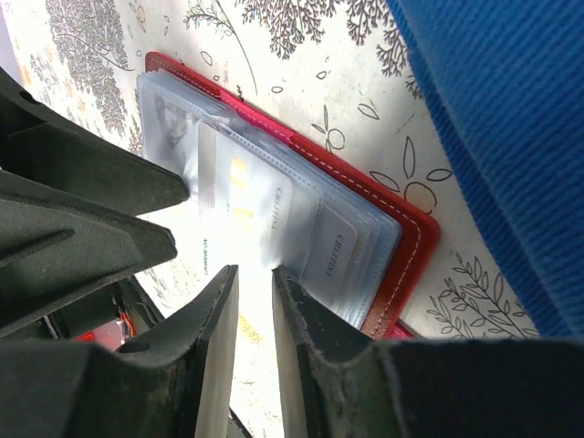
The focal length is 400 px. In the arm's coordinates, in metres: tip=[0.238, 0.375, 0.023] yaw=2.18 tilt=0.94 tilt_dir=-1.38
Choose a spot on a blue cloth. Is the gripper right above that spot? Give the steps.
Blue cloth: at (526, 66)
Spot straight below the gripper: (279, 260)
Gap right in the picture ≈ 0.073 m
Gap up in the picture ≈ 0.083 m
Picture right, in the arm's axes = (cos(yaw), sin(yaw)) = (cos(2.18), sin(2.18)) = (-0.572, 0.820)
Picture up, in the arm's axes = (-sin(yaw), cos(yaw)) = (-0.820, -0.572)
Move = gap right · picture right + gap up · picture up = 0.073 · (-0.572, 0.820) + 0.083 · (-0.820, -0.572) = (-0.110, 0.012) m
New position = tip + move = (0.238, 0.375) + (-0.110, 0.012) = (0.128, 0.387) m
Length of the move = √((-0.110)² + 0.012²) = 0.111 m
Lined up (within 0.02 m)? 0.111 ≥ 0.02, so no
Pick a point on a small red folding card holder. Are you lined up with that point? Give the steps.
Small red folding card holder: at (419, 241)
Spot straight below the gripper: (279, 260)
Gap right in the picture ≈ 0.050 m
Gap up in the picture ≈ 0.032 m
Picture right, in the arm's axes = (cos(yaw), sin(yaw)) = (cos(2.18), sin(2.18)) = (-0.572, 0.820)
Picture up, in the arm's axes = (-sin(yaw), cos(yaw)) = (-0.820, -0.572)
Move = gap right · picture right + gap up · picture up = 0.050 · (-0.572, 0.820) + 0.032 · (-0.820, -0.572) = (-0.055, 0.023) m
New position = tip + move = (0.238, 0.375) + (-0.055, 0.023) = (0.183, 0.398) m
Length of the move = √((-0.055)² + 0.023²) = 0.060 m
Lined up (within 0.02 m)? 0.060 ≥ 0.02, so no
